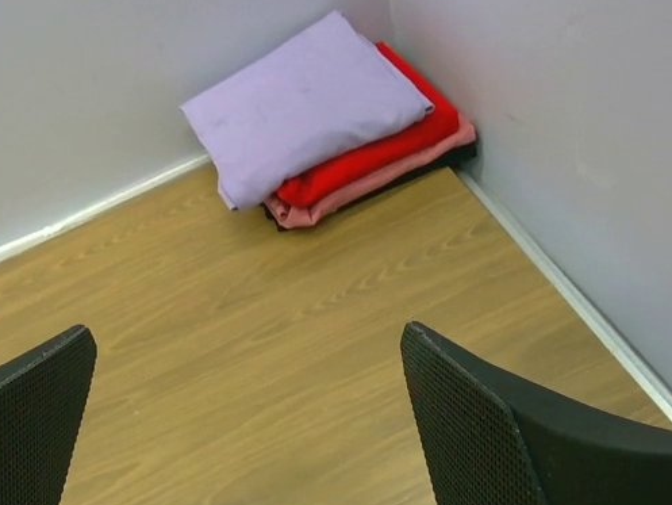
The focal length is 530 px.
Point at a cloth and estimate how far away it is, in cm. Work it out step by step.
Position in the image: (323, 95)
Edge pixels: (208, 152), (388, 60)
Size in the image = √((388 − 208)² + (152 − 60)²) = 202 px
Actual size ≈ 23.0 cm
Distance from the camera = focal length × actual size / size in the image = 530 × 23.0 / 202 = 60.3 cm
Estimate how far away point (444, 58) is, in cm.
61.2
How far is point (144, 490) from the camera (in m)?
0.492
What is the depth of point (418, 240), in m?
0.566
